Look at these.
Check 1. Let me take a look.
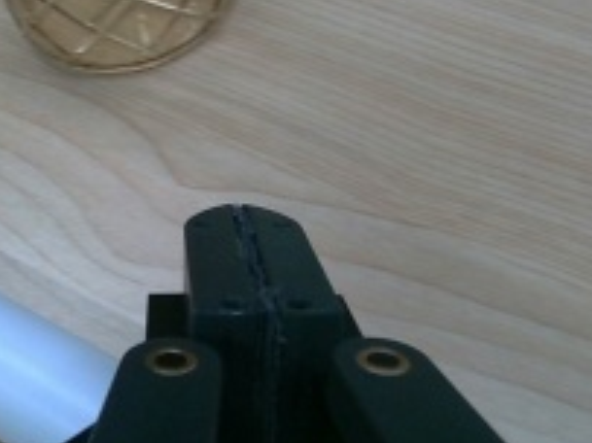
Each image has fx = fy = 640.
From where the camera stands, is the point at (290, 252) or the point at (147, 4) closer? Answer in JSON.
{"value": "point at (290, 252)"}
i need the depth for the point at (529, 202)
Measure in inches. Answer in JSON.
{"value_in": 6.3}
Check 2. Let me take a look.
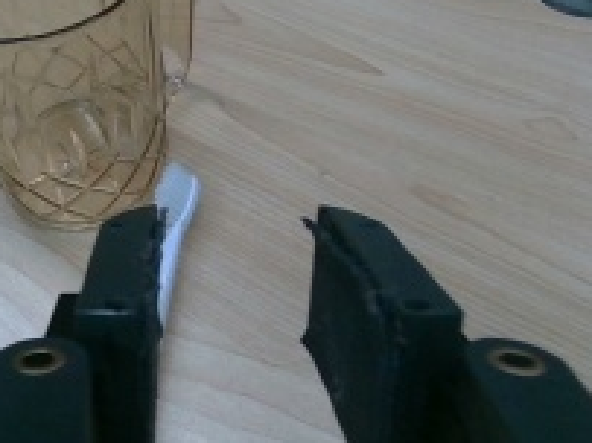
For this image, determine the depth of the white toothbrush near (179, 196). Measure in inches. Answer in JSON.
{"value_in": 9.3}
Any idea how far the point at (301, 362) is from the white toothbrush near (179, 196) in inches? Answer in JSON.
{"value_in": 3.0}
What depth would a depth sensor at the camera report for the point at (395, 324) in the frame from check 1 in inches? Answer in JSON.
{"value_in": 5.7}
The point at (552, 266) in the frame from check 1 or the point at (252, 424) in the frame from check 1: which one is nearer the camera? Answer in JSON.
{"value": "point at (252, 424) in the frame from check 1"}
